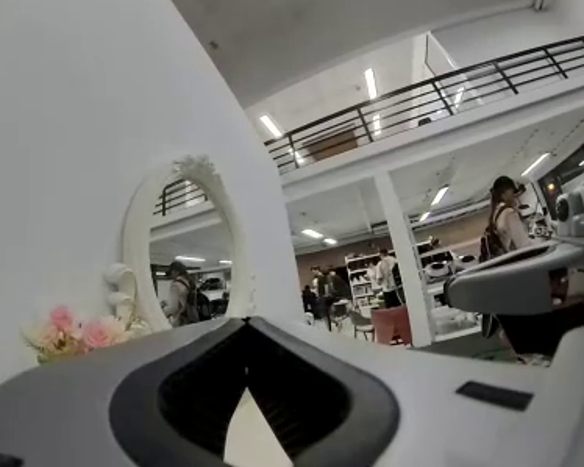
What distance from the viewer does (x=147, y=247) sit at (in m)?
0.534

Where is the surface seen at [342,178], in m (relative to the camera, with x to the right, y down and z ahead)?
(0.855, -0.887, 3.856)

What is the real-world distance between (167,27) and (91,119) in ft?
2.871

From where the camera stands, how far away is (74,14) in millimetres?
343

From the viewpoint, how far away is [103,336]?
10.83 inches

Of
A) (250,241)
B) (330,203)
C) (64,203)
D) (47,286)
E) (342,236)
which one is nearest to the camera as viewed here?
(47,286)

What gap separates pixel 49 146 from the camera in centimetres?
33.4

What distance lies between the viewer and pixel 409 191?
4.902 metres

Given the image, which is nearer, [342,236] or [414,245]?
[414,245]

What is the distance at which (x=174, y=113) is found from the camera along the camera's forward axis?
2.613ft

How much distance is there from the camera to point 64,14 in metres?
0.312

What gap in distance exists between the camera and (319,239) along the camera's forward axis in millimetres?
6974

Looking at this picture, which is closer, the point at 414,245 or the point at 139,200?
the point at 139,200

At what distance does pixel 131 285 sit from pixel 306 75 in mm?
5703

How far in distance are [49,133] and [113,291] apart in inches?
16.30

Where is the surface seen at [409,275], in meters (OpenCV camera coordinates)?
(1.608, 0.595, 3.183)

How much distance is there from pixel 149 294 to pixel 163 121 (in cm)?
63.6

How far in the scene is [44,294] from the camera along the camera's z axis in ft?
1.013

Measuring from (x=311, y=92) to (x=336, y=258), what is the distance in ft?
15.405

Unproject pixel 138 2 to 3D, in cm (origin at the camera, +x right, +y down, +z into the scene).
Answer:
(-67.8, -107.7, 62.5)

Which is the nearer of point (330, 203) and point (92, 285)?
point (92, 285)

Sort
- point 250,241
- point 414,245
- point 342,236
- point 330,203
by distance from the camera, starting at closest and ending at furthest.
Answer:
point 250,241, point 414,245, point 330,203, point 342,236

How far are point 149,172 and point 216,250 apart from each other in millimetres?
446
